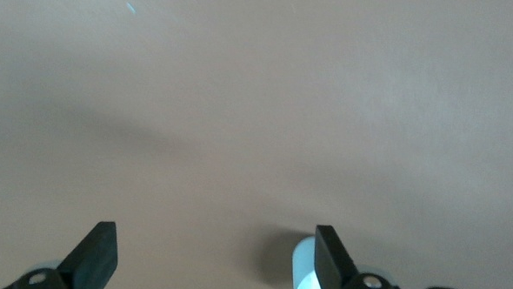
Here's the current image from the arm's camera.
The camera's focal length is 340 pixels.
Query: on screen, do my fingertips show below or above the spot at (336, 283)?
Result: The fingertips appear above the spot at (336, 283) in the picture.
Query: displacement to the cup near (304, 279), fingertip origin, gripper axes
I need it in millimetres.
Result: 74mm to the right, 106mm down and 144mm forward to reach the cup near (304, 279).
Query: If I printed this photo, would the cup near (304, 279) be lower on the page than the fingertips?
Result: Yes.
